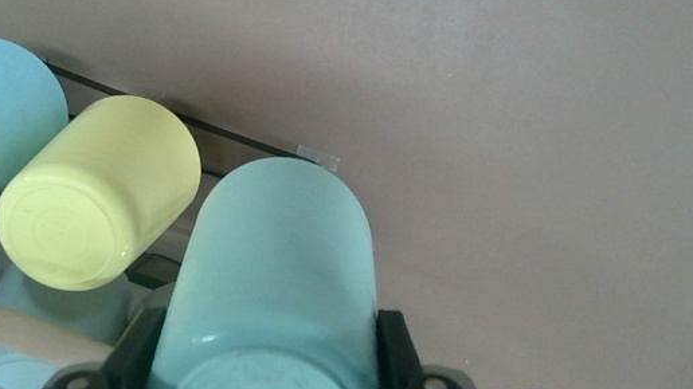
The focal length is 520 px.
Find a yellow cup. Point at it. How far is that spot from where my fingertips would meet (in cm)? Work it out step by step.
Where the fingertips would meet: pixel (275, 334), depth ≈ 16.4 cm
Yellow cup: pixel (116, 176), depth ≈ 20.5 cm
Forward = object depth - fingertip depth = 20.5 - 16.4 = 4.1 cm
Right of the fingertips ≈ -6.6 cm
Down from the fingertips ≈ -4.8 cm
Total distance = √(forward² + right² + down²) = √(4.1² + (-6.6)² + (-4.8)²) = 9.1 cm
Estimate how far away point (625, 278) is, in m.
0.375
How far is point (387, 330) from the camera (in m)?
0.138
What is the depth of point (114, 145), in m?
0.217
